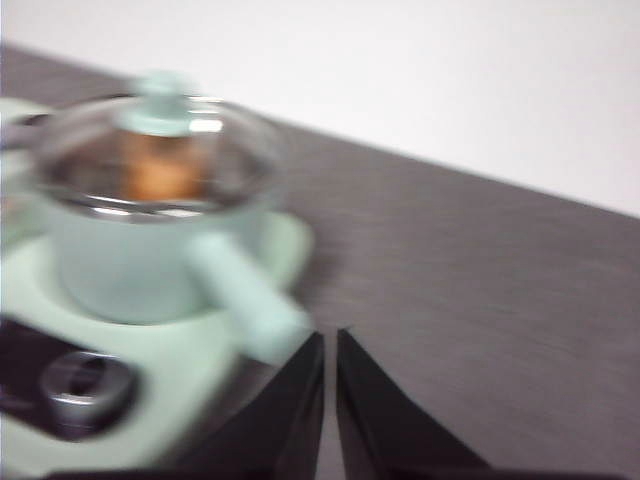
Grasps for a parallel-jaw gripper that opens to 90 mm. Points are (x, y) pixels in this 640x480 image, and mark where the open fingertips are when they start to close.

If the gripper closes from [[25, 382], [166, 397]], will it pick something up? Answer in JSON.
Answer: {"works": true}

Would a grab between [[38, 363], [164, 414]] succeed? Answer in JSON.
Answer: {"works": true}

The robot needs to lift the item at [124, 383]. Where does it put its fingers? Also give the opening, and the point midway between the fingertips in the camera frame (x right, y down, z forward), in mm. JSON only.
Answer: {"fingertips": [[46, 374], [146, 411]], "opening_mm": 60, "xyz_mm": [-123, 82, 240]}

